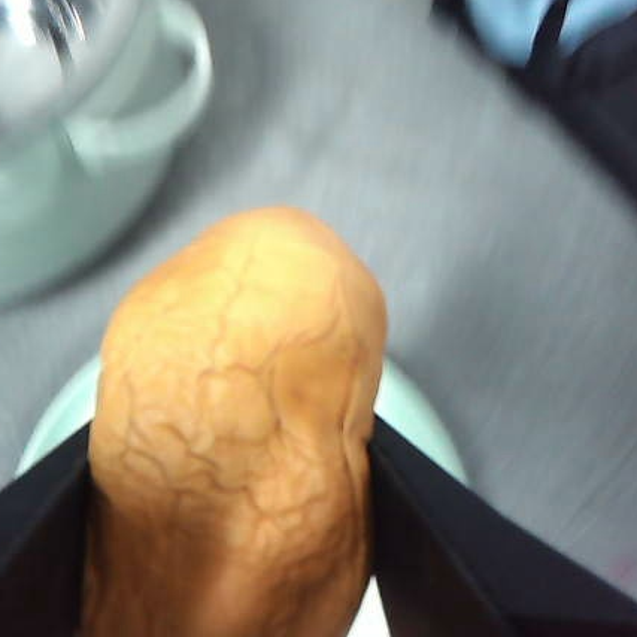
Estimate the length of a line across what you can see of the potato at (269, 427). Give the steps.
Real span ≈ 4.4 cm
Edges: (96, 416), (370, 434)
Apparent span = √((370 − 96)² + (434 − 416)²) = 275 px
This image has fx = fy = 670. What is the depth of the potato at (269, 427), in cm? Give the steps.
Depth = focal length × real span ÷ apparent span = 670 × 4.4 ÷ 275 = 10.7 cm
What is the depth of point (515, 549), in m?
0.080
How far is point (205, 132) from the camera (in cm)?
39.1
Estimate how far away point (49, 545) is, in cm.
9.1
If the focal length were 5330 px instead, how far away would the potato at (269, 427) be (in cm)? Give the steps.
Depth = focal length × real span ÷ apparent span = 5330 × 4.4 ÷ 275 = 85.3 cm
